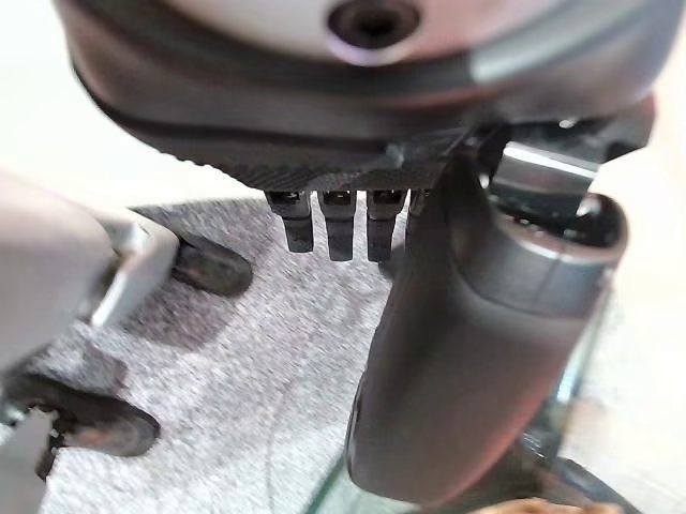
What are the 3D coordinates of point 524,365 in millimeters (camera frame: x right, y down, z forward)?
(31, 18, 61)

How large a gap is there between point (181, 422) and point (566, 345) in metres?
0.586

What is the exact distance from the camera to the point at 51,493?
46.1cm

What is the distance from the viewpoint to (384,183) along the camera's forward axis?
0.081 m

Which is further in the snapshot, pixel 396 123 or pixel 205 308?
pixel 205 308

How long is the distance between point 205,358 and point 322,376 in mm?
189

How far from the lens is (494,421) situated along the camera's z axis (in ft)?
0.231

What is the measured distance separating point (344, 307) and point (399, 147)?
0.506 meters

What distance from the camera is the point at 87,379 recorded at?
0.460 meters

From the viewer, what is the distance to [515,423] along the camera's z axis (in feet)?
0.234

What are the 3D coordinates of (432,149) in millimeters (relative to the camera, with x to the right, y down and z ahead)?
(14, -23, 61)

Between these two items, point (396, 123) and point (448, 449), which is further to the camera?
point (448, 449)

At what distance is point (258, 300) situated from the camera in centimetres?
51.1

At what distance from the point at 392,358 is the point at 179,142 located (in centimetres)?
6.3

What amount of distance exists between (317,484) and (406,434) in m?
0.619

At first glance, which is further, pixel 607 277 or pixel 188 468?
pixel 188 468

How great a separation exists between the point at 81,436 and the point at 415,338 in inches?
22.06

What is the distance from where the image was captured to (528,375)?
6.3cm

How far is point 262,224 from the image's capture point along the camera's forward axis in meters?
0.497

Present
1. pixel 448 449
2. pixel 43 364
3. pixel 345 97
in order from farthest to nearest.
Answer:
1. pixel 43 364
2. pixel 448 449
3. pixel 345 97

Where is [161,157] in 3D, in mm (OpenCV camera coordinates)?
(-272, -156, 443)

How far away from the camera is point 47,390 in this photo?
16.69 inches

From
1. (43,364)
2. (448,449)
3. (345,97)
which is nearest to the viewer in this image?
(345,97)
